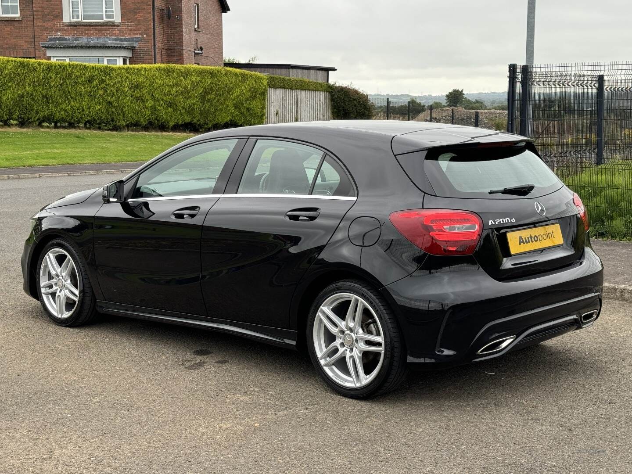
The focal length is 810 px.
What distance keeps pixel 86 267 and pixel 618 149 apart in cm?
691

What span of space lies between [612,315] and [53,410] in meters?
4.40

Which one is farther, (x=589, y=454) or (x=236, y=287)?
(x=236, y=287)

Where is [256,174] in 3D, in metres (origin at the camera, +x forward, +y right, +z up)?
(5.22, -0.38, 0.40)

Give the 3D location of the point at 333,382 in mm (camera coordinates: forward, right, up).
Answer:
(4715, 103, -844)

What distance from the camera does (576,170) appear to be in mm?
10367

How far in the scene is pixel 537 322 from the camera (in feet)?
14.8

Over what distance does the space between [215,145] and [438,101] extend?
3978 centimetres

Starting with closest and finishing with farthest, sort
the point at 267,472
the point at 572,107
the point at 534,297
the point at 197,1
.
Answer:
the point at 267,472 → the point at 534,297 → the point at 572,107 → the point at 197,1

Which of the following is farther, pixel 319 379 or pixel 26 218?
pixel 26 218

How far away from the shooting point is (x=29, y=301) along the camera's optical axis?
23.1ft

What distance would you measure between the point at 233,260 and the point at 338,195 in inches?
33.1

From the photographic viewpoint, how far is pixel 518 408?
4.47 meters

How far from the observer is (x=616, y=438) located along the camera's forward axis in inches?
159

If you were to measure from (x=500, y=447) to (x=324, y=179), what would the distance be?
6.04ft

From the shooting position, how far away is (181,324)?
5551 mm

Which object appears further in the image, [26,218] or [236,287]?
[26,218]

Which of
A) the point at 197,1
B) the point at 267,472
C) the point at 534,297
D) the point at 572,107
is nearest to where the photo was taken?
the point at 267,472

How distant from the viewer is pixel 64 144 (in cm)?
2781

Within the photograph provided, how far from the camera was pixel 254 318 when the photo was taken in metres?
5.09

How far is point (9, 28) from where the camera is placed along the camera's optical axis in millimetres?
39250

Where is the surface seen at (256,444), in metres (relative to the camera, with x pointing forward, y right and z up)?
(3.99, -0.29, -1.02)

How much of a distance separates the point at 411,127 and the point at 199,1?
40.7 metres
